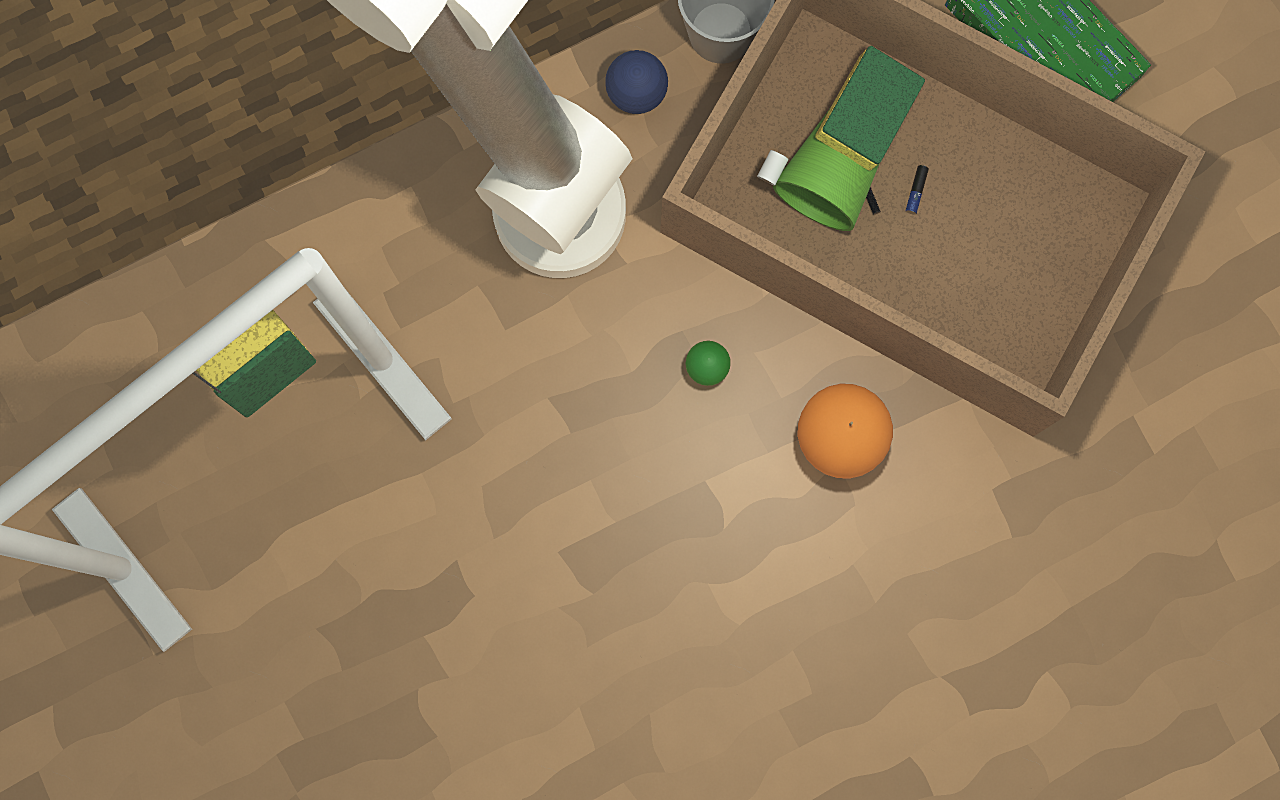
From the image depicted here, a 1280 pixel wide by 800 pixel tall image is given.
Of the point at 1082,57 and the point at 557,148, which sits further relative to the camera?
the point at 1082,57

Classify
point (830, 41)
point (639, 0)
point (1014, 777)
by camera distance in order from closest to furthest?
point (1014, 777) → point (830, 41) → point (639, 0)

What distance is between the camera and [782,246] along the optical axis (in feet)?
5.402

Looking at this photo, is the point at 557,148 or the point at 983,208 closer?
the point at 557,148

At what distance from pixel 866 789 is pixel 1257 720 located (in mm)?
346

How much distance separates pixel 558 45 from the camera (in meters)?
2.660

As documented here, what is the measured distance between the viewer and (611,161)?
1500mm

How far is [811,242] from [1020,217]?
19.1 centimetres

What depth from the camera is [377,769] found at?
62.01 inches

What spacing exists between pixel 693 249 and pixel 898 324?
8.74 inches

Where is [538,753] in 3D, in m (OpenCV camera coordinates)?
(-0.088, 0.306, 1.578)

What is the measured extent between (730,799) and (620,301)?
0.448 metres

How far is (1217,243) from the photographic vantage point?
1.652m

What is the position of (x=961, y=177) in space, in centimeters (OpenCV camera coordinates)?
(29.2, -20.2, 165.7)

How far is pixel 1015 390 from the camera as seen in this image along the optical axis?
1.509m

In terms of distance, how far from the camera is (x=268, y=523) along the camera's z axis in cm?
160.8

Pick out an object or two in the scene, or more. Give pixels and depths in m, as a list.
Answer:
- ball (636, 82): 1.616 m
- battery (917, 189): 1.645 m

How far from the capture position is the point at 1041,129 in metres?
1.650
